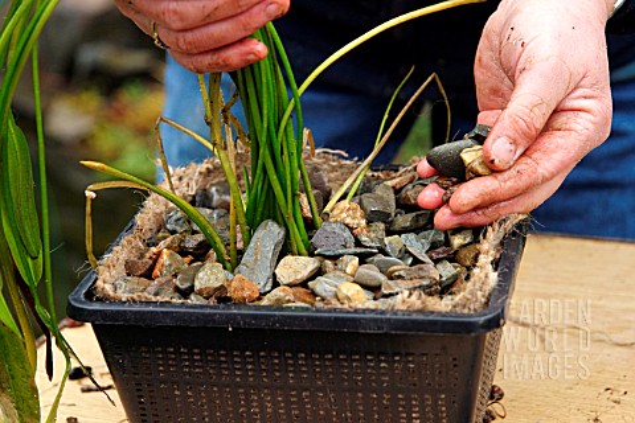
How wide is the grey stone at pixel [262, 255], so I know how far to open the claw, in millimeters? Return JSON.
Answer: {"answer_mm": 20}
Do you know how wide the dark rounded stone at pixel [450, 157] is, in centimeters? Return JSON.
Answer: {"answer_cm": 2.6}
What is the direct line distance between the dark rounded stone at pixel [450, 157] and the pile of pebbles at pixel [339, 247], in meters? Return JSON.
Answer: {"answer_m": 0.096}
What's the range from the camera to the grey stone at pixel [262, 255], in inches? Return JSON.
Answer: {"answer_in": 32.4}
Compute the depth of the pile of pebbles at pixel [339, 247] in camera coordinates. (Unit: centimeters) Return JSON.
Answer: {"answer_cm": 84.2}
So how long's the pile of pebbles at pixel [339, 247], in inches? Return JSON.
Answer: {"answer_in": 9.3}
